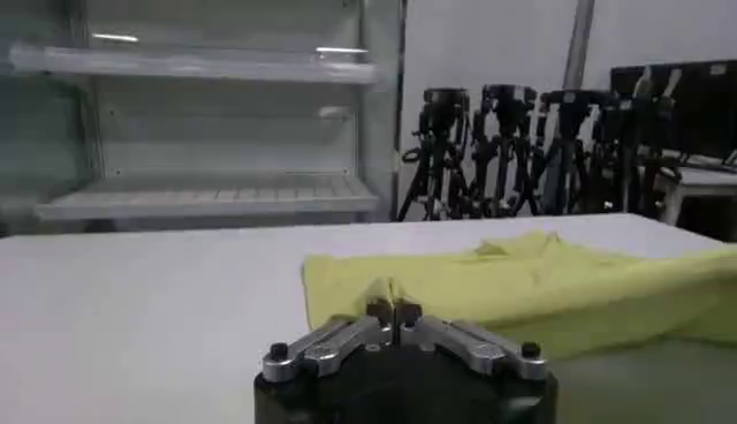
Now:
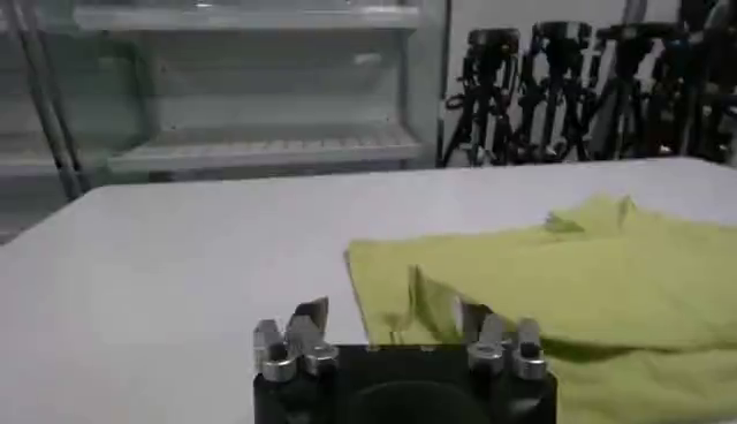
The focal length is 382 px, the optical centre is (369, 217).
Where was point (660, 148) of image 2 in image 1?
[604, 203]
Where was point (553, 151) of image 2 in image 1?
[506, 205]
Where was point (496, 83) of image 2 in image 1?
[450, 139]
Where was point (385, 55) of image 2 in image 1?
[343, 109]
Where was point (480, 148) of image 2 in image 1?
[436, 200]
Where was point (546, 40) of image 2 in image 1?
[495, 101]
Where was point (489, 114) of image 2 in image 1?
[445, 168]
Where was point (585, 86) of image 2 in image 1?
[533, 145]
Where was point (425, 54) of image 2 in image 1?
[381, 109]
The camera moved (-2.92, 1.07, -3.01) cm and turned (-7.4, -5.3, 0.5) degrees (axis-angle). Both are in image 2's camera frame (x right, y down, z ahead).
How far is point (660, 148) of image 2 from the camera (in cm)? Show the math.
In image 1: (604, 203)
Lens distortion: small
Corrected for the turn = (604, 203) rotated by (7.4, 5.3, -0.5) degrees = (659, 148)
Disparity in x = 659 - 660 = -1 px, too small to triangulate
Depth ≈ 128.5 cm
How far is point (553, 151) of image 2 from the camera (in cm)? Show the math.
In image 1: (506, 205)
Lens distortion: small
Corrected for the turn = (506, 205) rotated by (7.4, 5.3, -0.5) degrees = (549, 152)
Disparity in x = 549 - 553 = -4 px, too small to triangulate
Depth ≈ 143.7 cm
